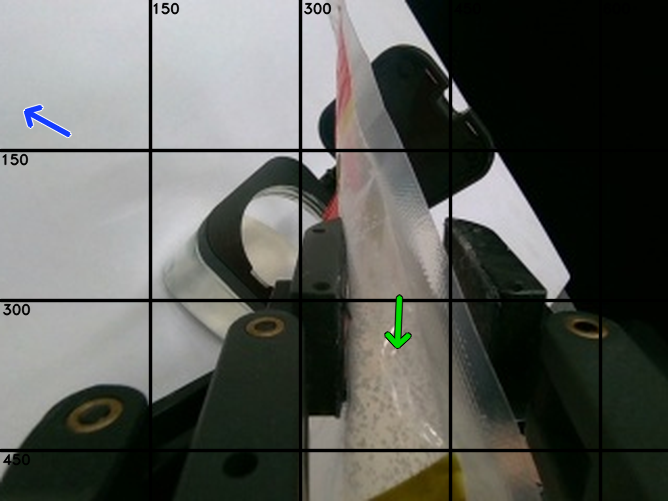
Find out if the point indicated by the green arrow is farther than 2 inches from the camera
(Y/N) Y
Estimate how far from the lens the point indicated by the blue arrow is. 9.8 inches
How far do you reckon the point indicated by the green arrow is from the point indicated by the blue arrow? 10.3 inches
